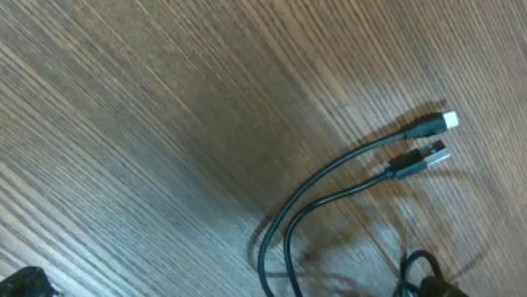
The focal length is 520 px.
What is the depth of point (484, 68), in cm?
26.0
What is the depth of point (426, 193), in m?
0.290
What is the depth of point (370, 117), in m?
0.257
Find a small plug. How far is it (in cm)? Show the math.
Pixel: (407, 164)
Edges: (390, 172), (445, 147)
Size in the image = √((445 − 390)² + (172 − 147)²) = 60 px
Real size ≈ 3.3 cm
Distance = focal length × real size ÷ size in the image = 520 × 3.3 ÷ 60 = 28.6 cm
